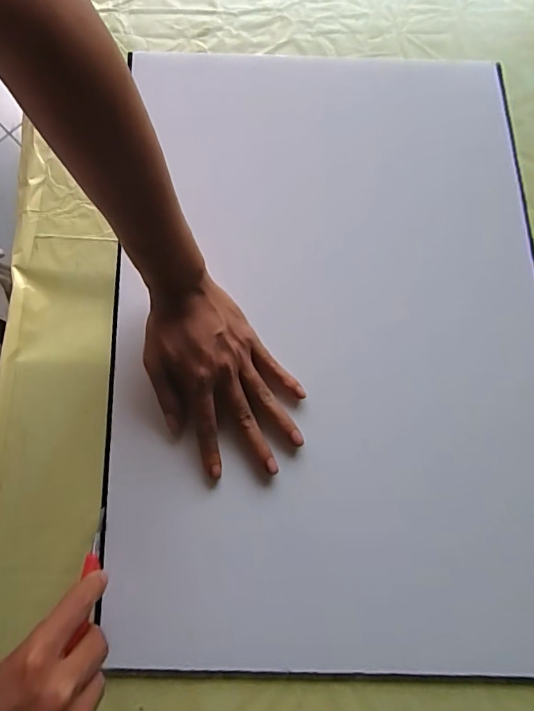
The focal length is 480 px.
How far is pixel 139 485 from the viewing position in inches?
17.21

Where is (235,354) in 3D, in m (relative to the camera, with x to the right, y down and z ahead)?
(-0.035, -0.006, 0.445)

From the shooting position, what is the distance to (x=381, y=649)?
18.61 inches

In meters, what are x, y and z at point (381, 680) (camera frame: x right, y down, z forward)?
(0.080, 0.254, 0.476)

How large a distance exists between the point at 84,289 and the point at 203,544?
255 mm

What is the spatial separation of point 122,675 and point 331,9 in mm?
707

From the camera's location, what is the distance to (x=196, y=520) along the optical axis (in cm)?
44.9

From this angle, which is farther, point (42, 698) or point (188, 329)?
point (188, 329)

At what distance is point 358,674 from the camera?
18.46 inches

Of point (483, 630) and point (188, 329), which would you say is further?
point (483, 630)

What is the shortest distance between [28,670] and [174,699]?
168 mm

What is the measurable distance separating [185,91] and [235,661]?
558mm

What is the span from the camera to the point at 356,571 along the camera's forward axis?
1.596 ft

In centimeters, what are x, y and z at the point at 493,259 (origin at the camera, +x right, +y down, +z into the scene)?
(22.6, -10.9, 54.8)

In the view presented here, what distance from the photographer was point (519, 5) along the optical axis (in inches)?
22.97

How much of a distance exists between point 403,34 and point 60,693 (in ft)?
2.271

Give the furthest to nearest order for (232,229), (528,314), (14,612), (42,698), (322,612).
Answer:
(232,229), (528,314), (322,612), (14,612), (42,698)

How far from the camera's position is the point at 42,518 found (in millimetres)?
435

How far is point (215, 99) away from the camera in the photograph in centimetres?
52.1

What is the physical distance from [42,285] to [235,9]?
1.301 feet

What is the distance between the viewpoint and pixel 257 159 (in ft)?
1.865

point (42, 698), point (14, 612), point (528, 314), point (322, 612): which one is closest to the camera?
point (42, 698)

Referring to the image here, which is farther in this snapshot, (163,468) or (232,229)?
(232,229)
